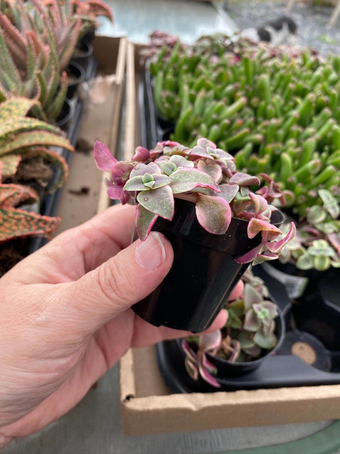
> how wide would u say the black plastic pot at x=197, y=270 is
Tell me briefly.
Looks like 5.8 centimeters.
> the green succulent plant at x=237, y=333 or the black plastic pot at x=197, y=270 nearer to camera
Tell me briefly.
The black plastic pot, I think.
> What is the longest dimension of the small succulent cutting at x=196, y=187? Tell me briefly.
Approximately 8.7 centimeters.
